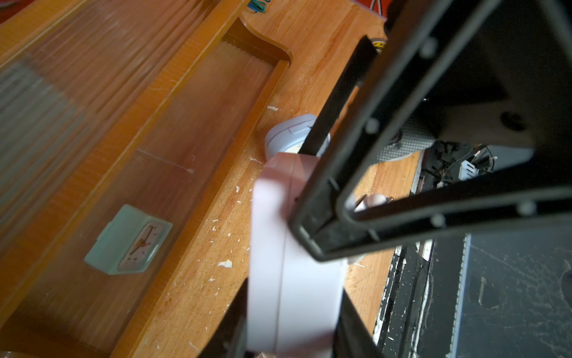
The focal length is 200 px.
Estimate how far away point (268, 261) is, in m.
0.065
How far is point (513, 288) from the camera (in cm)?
33.9
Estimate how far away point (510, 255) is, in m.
0.359
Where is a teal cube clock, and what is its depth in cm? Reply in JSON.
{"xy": [130, 240], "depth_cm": 20.1}
